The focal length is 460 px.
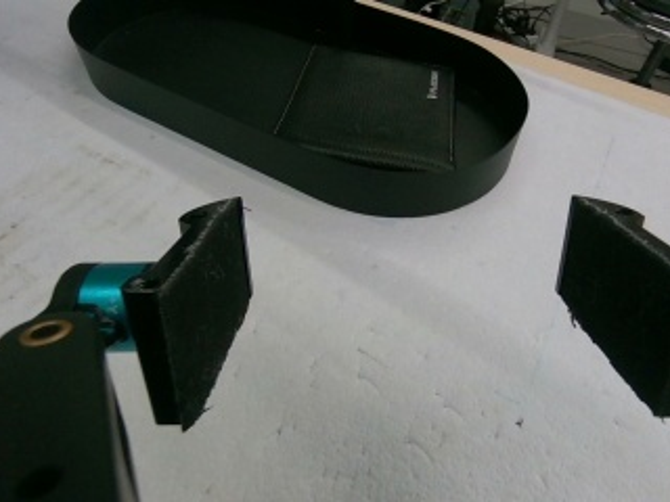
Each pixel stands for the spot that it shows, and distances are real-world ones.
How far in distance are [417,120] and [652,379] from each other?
0.207 m

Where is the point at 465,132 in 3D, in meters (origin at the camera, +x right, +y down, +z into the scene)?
(0.081, -0.073, 0.274)

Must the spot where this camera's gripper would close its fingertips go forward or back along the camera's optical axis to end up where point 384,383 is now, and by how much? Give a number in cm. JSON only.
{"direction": "forward", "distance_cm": 6.1}

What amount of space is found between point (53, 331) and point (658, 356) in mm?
101

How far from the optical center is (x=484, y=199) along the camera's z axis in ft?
0.784

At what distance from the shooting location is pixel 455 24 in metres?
1.486

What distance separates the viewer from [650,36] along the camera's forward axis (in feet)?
2.604

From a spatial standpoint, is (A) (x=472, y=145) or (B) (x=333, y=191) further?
(A) (x=472, y=145)

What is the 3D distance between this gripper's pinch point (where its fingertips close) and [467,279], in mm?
104

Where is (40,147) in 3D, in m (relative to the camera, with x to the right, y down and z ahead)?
(-0.157, -0.056, 0.254)

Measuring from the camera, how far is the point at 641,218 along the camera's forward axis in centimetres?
9.3

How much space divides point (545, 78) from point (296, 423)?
304 mm

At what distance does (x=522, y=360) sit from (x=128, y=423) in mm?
149

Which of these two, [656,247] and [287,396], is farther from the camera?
[287,396]

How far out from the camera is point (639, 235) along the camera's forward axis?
0.084 m

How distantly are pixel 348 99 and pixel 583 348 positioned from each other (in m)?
0.187

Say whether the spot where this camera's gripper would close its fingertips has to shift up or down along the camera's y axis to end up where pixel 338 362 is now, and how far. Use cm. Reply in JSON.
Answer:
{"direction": "down", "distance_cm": 3.5}

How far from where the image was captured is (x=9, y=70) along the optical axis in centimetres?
30.2

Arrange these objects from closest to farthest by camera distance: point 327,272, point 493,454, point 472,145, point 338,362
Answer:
point 493,454 < point 338,362 < point 327,272 < point 472,145

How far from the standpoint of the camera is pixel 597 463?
154 millimetres

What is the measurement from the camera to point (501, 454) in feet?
0.511

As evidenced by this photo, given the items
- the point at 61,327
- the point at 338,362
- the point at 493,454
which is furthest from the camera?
the point at 338,362

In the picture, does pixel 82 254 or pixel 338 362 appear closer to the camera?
pixel 338 362

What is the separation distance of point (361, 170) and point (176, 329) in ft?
0.469

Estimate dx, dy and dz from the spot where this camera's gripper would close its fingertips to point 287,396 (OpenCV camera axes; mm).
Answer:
(-34, 45, 57)

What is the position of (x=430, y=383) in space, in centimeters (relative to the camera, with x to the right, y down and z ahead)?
(3.7, 5.1, 17.2)

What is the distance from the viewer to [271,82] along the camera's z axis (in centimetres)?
29.9
